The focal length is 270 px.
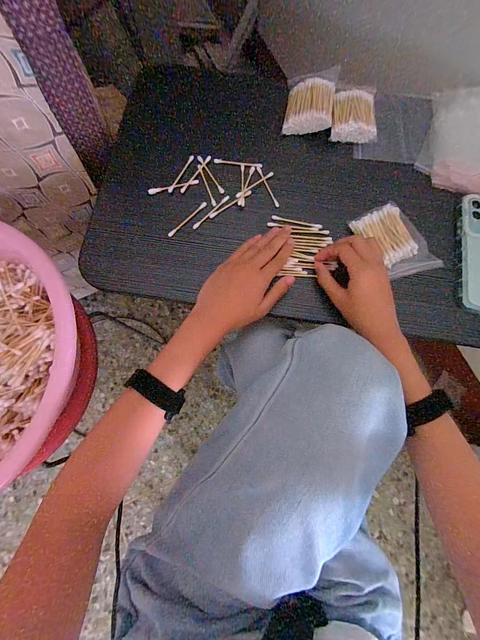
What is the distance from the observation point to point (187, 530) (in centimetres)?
29.2

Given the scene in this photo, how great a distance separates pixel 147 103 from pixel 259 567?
1.842 feet

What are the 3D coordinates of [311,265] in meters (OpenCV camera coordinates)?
(0.094, -0.071, 0.354)

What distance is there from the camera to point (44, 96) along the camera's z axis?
31.9 cm

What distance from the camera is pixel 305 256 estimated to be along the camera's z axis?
0.357 metres

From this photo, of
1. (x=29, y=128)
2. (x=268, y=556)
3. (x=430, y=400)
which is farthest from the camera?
(x=29, y=128)

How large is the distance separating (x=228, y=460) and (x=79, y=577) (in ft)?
0.487

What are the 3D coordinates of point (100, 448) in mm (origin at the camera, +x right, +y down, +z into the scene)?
(-134, 124, 260)

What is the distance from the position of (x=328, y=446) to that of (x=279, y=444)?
45 mm

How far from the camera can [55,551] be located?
0.707 feet

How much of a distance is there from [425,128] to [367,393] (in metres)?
0.406

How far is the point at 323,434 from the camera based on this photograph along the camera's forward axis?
24.8 cm

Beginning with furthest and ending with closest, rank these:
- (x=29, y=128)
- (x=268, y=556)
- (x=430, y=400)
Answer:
(x=29, y=128), (x=430, y=400), (x=268, y=556)

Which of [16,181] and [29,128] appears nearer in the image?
[29,128]

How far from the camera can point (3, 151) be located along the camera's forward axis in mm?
346

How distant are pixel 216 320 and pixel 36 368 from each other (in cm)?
21.6

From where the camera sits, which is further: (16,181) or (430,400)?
(16,181)

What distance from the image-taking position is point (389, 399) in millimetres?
258

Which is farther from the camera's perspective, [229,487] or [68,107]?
[68,107]

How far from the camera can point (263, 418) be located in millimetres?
282

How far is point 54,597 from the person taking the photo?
0.199 meters

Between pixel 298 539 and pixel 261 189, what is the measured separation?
1.352 ft

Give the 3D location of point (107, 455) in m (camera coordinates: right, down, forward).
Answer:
(-0.128, 0.130, 0.260)
